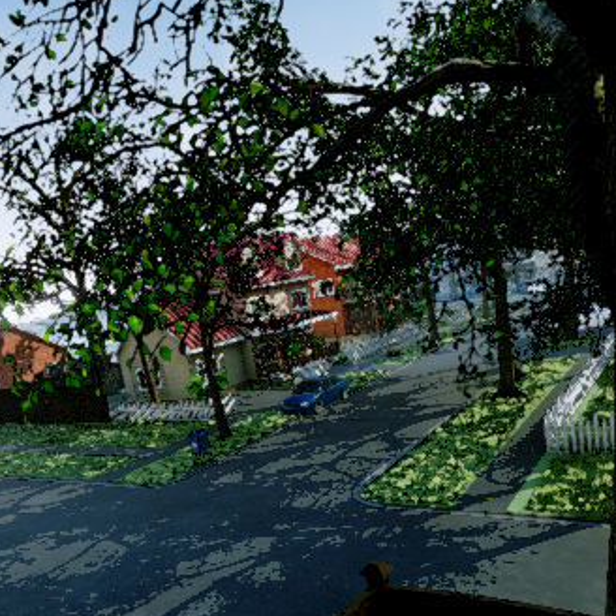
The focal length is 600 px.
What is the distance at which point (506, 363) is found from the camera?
25264 millimetres

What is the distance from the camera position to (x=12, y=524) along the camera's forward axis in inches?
698

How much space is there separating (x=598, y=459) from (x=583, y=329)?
1040 inches

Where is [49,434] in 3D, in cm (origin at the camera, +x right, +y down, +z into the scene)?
(-1486, 731, 3226)

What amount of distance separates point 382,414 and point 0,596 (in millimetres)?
17069

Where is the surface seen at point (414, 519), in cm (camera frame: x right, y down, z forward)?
(253, 516, 1429)

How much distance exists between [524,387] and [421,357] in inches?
565

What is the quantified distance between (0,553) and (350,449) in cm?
1191

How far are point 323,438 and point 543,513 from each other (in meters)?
10.6

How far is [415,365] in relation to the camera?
3780 centimetres

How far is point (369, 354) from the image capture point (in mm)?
44151

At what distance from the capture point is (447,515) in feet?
46.9

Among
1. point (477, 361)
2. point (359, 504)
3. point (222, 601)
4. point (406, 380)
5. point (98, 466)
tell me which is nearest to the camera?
point (222, 601)

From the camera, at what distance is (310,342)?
45.3 metres

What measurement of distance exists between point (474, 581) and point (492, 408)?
1351 centimetres

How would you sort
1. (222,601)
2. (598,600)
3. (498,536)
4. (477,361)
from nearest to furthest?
(598,600) < (222,601) < (498,536) < (477,361)

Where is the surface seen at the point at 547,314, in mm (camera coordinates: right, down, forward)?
(5660, 342, 15618)

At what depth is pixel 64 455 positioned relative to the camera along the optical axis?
2644cm

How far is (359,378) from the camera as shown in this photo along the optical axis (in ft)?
116

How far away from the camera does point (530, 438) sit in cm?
1928

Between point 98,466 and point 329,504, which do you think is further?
point 98,466

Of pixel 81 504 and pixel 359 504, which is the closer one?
pixel 359 504

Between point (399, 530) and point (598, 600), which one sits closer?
point (598, 600)
